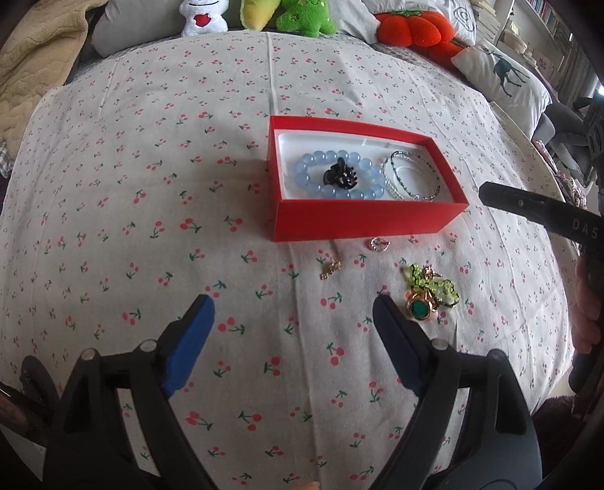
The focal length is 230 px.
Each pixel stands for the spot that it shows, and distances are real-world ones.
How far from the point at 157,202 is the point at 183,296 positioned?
0.09 m

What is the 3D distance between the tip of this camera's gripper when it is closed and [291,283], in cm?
4.1

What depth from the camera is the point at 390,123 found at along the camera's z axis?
276 millimetres

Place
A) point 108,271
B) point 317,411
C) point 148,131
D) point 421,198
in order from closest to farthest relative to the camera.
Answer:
point 317,411, point 108,271, point 421,198, point 148,131

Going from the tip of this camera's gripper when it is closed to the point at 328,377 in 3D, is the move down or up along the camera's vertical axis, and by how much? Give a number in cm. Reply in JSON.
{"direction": "down", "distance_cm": 6.3}

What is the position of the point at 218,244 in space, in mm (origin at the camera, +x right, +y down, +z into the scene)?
(-56, 5, 173)

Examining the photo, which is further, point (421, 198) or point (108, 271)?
point (421, 198)

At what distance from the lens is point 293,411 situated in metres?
0.12

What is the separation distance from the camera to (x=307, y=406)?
12.7 centimetres

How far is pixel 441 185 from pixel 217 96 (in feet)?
0.96

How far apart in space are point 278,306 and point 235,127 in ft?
0.64

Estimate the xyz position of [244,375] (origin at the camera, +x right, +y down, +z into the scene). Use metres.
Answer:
(-0.032, 0.093, 0.135)

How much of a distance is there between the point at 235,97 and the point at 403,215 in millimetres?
250

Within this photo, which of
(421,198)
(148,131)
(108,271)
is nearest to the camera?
(108,271)

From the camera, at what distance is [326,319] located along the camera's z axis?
16.3 centimetres

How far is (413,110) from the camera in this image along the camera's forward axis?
0.33 meters

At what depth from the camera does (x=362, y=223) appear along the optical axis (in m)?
0.18

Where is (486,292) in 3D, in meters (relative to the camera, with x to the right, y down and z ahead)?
(0.219, 0.062, 0.188)

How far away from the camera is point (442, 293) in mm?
182

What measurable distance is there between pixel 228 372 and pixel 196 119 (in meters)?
0.26

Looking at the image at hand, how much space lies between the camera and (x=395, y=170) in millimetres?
191

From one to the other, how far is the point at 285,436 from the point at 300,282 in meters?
0.12

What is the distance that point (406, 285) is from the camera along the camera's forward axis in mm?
184

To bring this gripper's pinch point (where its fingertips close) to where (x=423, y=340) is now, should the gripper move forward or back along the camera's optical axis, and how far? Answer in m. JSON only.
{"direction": "back", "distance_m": 0.060}

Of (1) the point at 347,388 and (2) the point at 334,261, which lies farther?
(2) the point at 334,261

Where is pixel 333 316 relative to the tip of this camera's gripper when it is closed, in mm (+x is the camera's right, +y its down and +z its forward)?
(32, 25, 35)

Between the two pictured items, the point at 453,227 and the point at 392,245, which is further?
the point at 453,227
